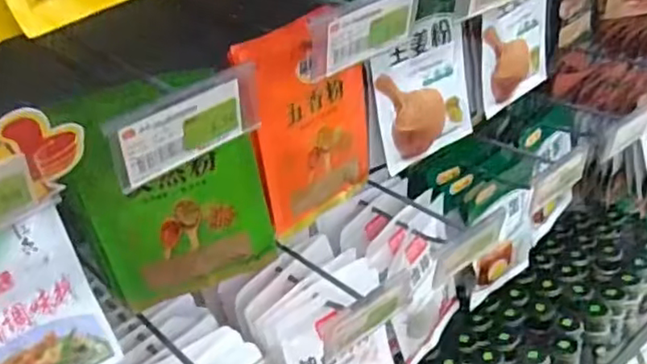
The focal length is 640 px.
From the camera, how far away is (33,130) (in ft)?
1.014

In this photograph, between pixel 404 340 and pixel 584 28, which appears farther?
pixel 584 28

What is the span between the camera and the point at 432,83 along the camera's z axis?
63.4 cm

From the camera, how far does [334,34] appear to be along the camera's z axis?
0.416 m

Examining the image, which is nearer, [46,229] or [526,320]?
[46,229]

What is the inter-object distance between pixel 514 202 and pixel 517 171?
0.128ft

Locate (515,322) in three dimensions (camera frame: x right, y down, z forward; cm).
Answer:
(26.1, 19.1, 87.8)

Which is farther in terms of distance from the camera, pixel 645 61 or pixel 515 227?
pixel 645 61

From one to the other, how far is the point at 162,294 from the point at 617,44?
86.8cm

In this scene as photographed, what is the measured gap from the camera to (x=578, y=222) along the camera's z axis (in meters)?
1.037

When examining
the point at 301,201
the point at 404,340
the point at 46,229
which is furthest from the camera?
the point at 404,340

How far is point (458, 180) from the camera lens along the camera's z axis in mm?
779

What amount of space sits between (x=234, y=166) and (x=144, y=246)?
0.295 feet

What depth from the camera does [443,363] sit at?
2.705 feet

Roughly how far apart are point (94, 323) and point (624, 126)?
0.610 m

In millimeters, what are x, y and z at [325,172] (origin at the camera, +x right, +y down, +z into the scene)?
(1, -8, 549)

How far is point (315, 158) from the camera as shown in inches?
21.12

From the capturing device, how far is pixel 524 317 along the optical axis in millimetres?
883

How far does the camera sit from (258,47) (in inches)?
18.53

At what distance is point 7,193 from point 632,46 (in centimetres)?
99.2

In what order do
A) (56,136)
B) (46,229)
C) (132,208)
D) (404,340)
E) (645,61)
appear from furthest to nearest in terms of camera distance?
(645,61)
(404,340)
(132,208)
(46,229)
(56,136)

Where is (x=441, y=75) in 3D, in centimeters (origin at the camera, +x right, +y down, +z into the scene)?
(11.7, -10.6, 63.6)

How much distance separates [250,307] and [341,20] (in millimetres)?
314
